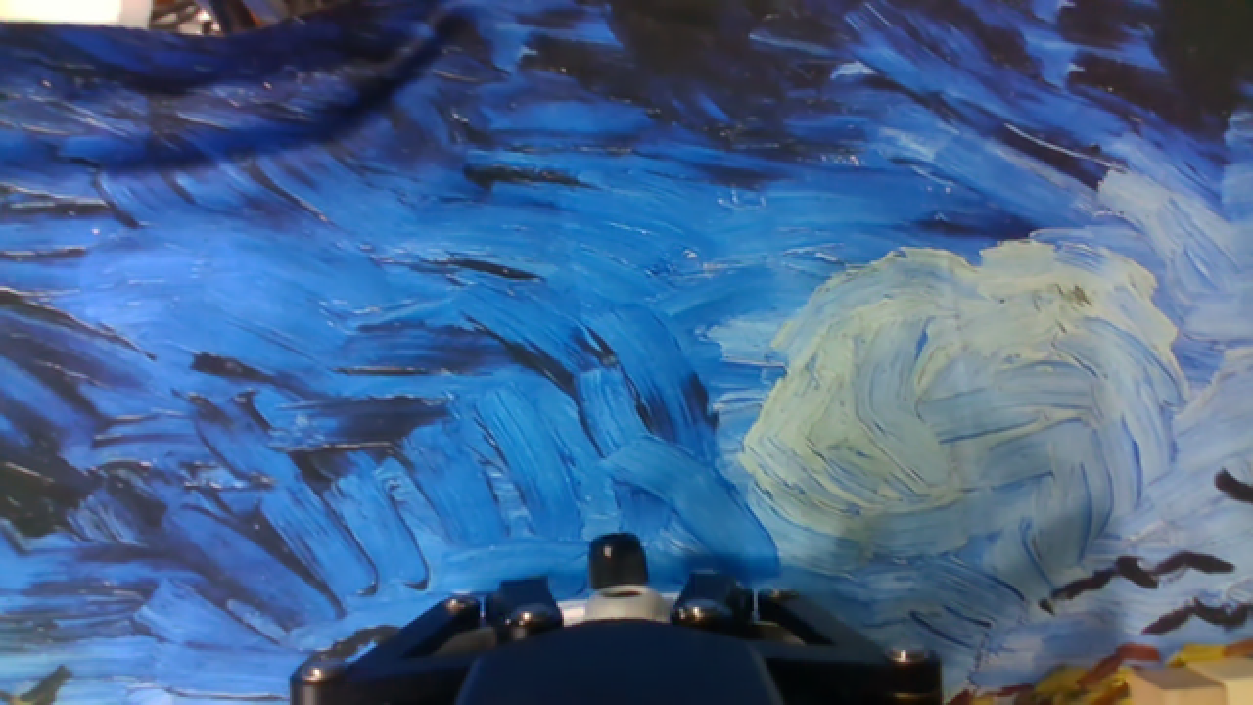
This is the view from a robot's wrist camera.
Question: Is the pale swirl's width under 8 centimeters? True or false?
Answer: False

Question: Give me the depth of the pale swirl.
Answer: 43.1 centimeters

